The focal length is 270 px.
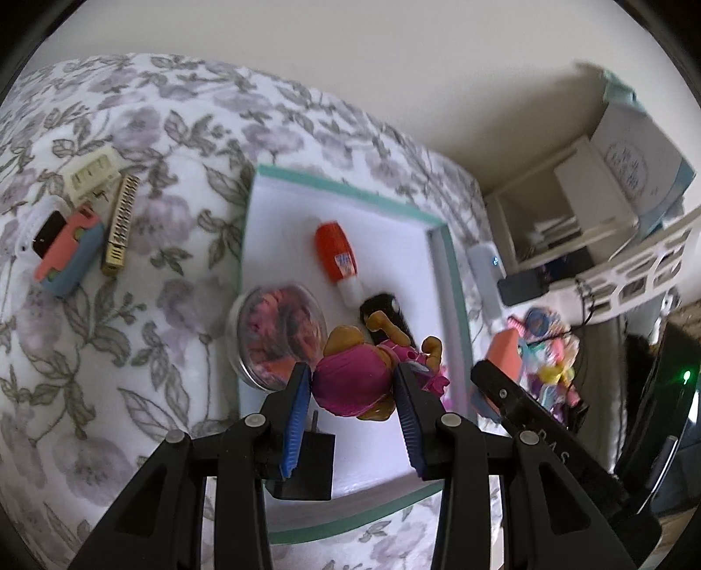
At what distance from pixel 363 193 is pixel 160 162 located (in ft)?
0.67

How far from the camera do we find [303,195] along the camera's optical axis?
0.24 metres

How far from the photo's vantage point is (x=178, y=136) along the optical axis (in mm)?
190

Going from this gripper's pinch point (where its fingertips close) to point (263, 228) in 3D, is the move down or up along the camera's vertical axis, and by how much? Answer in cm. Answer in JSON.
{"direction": "up", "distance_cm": 9.7}

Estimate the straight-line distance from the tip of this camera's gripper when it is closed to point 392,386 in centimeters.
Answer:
2.7

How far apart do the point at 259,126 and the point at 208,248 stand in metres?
0.16

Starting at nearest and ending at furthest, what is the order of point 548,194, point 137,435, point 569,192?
point 137,435 < point 569,192 < point 548,194

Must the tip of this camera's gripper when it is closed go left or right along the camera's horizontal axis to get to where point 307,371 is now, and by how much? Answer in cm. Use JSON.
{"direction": "left", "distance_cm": 1.8}

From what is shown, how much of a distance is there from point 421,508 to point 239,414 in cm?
21.3

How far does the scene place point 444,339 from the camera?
0.29 meters

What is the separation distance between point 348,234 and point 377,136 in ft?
0.67

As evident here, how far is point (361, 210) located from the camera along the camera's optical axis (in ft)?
0.90

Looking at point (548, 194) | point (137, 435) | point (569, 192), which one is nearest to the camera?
point (137, 435)

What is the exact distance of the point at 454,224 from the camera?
0.38 meters

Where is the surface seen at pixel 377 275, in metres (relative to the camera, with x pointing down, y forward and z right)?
(-0.026, 0.264, 0.028)

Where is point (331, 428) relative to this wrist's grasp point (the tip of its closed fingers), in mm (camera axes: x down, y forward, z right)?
(65, 66, -14)

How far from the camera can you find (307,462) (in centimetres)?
15.3

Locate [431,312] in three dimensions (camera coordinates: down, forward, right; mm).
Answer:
(12, 292, 92)

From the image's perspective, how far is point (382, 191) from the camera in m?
0.31

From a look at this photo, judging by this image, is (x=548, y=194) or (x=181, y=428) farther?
(x=548, y=194)

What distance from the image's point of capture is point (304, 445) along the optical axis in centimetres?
15.7

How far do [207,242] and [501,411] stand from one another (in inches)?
9.30

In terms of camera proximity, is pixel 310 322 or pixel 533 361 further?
pixel 533 361

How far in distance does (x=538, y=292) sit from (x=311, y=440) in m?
0.32

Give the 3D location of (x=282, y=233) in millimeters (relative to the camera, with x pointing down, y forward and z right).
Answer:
(-59, 223, -58)

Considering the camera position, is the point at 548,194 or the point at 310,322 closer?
the point at 310,322

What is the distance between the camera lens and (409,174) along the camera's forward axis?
35.3cm
